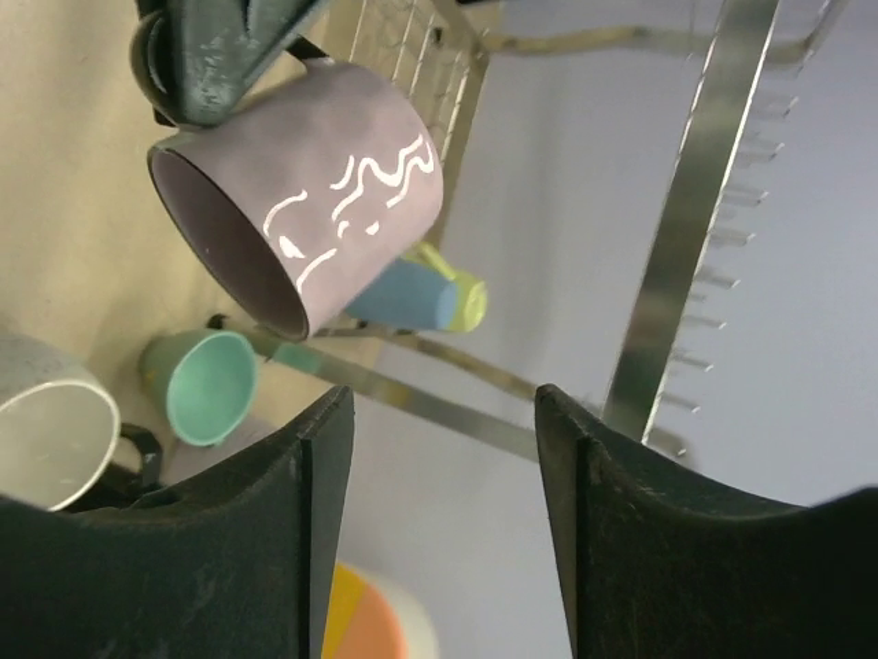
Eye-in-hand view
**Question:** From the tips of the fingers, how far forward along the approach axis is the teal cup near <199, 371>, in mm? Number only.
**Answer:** 180

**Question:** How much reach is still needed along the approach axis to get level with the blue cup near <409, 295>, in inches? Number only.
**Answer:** 11.4

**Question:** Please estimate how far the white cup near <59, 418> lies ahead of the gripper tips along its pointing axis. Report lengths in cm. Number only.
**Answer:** 8.2

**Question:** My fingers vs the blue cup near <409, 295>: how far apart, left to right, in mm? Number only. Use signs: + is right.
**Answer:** -37

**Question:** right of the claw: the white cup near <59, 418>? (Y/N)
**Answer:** N

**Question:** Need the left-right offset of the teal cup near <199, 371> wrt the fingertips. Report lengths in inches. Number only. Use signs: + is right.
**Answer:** -8.2

